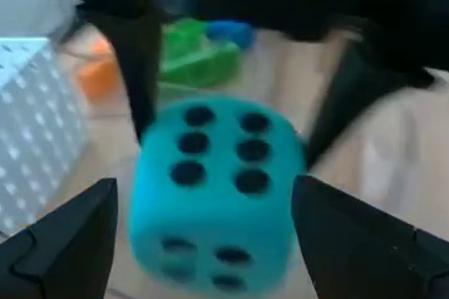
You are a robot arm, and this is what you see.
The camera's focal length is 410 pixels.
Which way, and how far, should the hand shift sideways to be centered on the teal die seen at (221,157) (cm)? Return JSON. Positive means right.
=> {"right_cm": 1.3}
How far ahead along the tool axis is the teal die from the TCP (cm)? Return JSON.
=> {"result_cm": 7.4}
